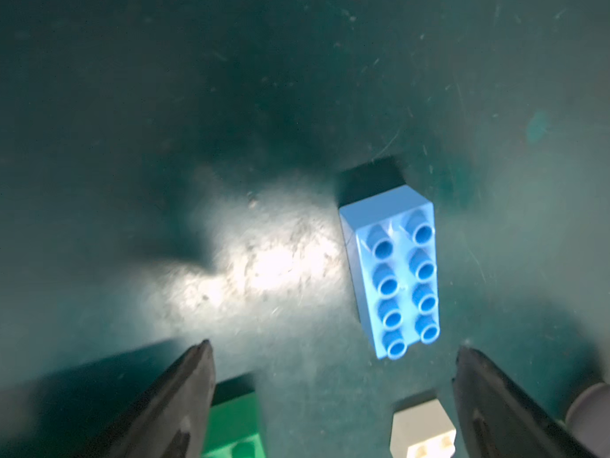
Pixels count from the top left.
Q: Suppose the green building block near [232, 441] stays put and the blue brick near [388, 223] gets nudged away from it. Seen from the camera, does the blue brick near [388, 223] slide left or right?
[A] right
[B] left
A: A
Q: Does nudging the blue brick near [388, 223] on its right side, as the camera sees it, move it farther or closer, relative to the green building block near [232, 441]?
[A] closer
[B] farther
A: A
